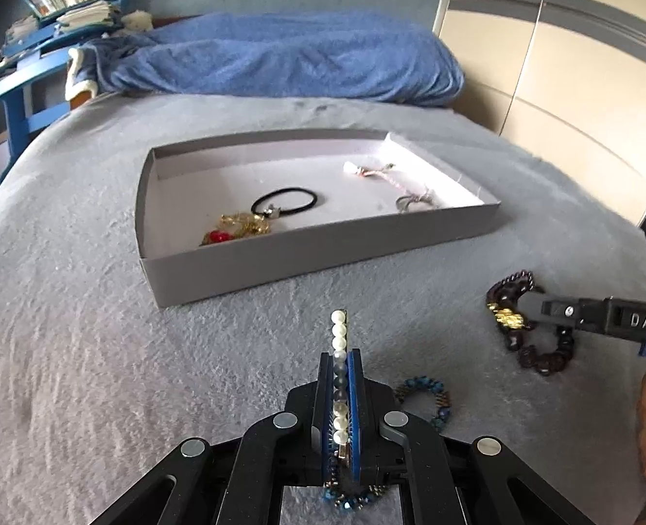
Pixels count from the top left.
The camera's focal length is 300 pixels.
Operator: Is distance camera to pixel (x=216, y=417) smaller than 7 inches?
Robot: yes
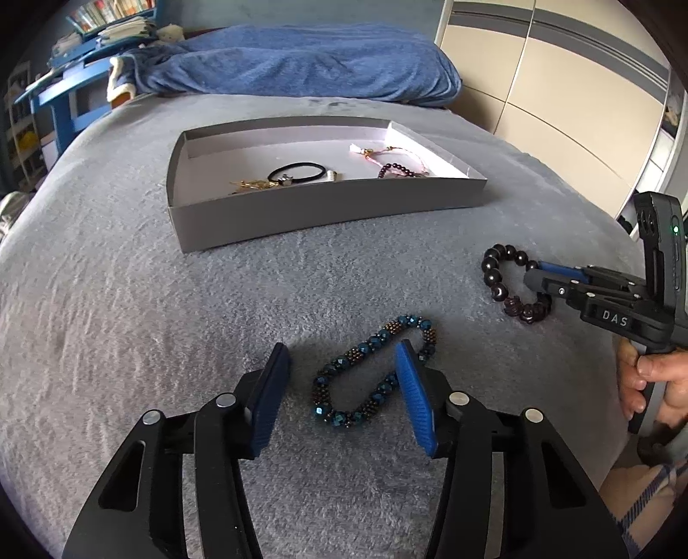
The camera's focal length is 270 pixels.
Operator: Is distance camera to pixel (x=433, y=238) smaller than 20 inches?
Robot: yes
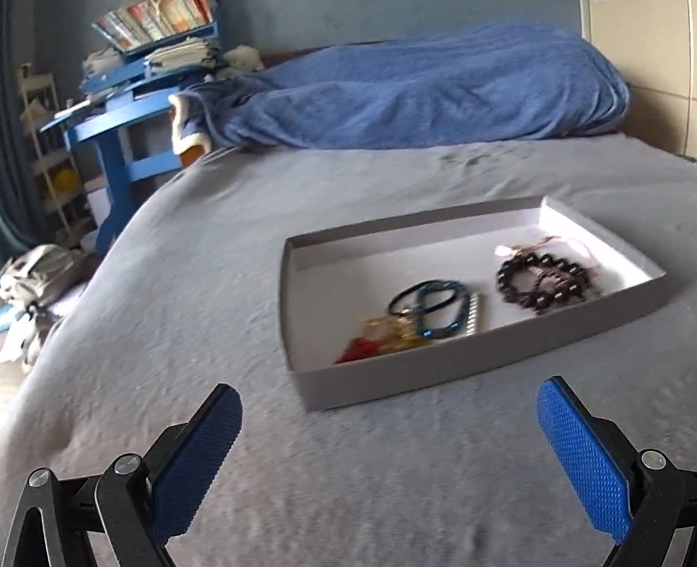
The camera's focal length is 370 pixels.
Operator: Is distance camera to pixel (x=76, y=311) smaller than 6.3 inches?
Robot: no
